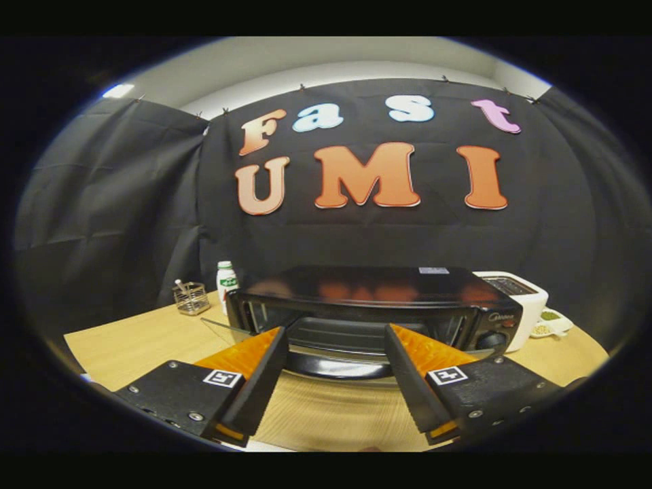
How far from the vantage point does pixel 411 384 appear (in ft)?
0.254

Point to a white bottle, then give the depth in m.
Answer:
(226, 280), 0.575 m

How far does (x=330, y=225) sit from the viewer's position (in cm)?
83.6

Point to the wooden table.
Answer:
[133,347]

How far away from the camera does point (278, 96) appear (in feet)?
2.860

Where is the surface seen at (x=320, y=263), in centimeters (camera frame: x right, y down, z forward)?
(-2.3, 8.4, 86.9)

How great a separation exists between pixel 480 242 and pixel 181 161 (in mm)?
1485

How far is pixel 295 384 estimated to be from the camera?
0.911 feet

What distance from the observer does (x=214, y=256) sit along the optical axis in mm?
1081

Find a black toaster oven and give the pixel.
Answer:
(370, 285)

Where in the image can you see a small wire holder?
[190,297]

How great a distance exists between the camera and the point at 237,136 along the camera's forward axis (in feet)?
3.183

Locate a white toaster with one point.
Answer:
(523, 295)

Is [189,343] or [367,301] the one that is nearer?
[367,301]

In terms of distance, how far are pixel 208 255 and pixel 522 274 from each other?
1.470 m

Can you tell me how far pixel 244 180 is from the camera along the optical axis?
3.178 ft

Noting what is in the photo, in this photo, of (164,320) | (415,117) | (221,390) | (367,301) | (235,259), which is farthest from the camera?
(235,259)

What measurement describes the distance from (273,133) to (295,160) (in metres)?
0.223

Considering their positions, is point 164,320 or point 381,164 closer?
point 164,320

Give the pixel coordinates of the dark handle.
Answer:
[337, 368]

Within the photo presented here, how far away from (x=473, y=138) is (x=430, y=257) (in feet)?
1.808

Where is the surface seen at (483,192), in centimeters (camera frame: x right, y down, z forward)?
(54.3, -21.6, 61.1)

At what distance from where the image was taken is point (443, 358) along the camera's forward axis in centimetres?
8.8
